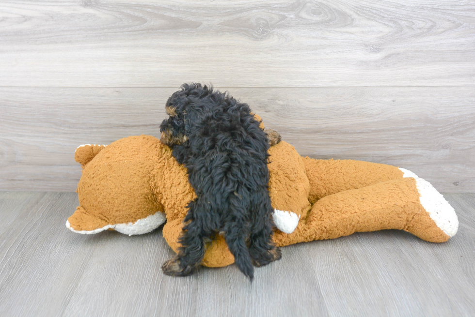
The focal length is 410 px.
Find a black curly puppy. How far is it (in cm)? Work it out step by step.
Pixel: (221, 178)
Edge pixels: (203, 85), (251, 279)
Span in pixels = √((251 - 203)² + (279 - 85)²) = 200 px
True span ≈ 35.7 cm
Depth = focal length × true span / span in pixels = 410 × 35.7 / 200 = 73.2 cm
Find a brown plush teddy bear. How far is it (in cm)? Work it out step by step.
Pixel: (295, 196)
Edge pixels: (77, 188), (452, 208)
Span in pixels = √((452 - 77)² + (208 - 188)²) = 376 px
True span ≈ 76.6 cm
Depth = focal length × true span / span in pixels = 410 × 76.6 / 376 = 83.5 cm
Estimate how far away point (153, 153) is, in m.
0.84
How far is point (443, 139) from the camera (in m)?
1.03
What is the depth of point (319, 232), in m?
0.85
